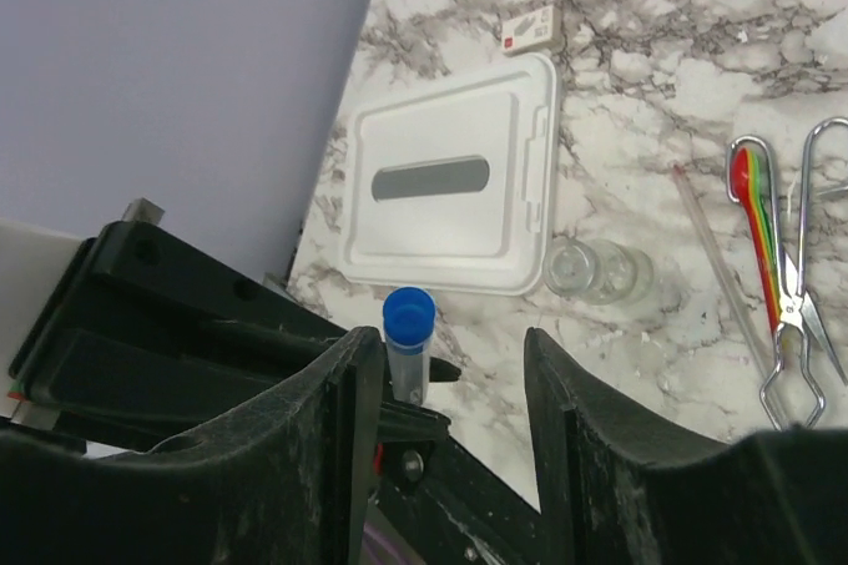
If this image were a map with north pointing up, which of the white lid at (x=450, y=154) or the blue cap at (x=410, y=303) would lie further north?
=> the white lid
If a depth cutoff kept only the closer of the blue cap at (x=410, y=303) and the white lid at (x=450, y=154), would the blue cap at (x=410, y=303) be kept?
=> yes
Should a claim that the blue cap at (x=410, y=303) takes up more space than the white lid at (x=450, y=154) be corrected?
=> yes
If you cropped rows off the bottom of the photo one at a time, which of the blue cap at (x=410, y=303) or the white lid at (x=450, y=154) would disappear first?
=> the blue cap
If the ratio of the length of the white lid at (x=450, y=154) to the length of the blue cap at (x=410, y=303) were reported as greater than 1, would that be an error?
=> no
